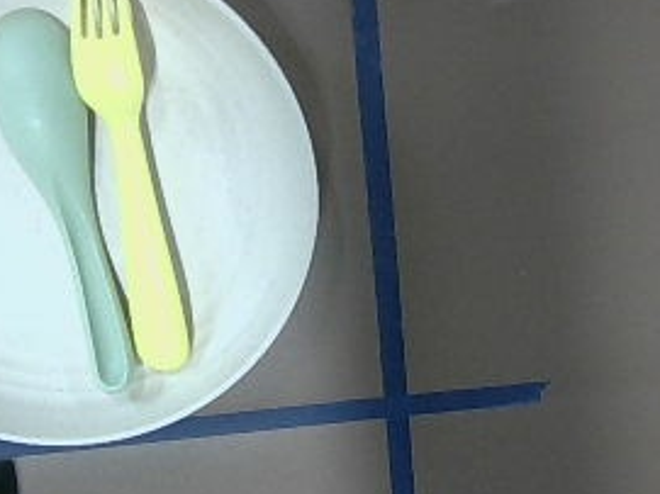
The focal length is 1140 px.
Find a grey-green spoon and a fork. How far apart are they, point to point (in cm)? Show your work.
Grey-green spoon: pixel (45, 120), depth: about 41.5 cm
Fork: pixel (103, 45), depth: about 40.3 cm
Offset across the image: about 3.5 cm
Depth offset = 41.5 - 40.3 = 1.2 cm
Straight-line distance = sqrt(offset across the image^2 + depth offset^2) = sqrt(3.5^2 + 1.2^2) = 3.7 cm
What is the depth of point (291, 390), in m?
0.472
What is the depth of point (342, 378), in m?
0.470
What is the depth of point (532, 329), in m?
0.463
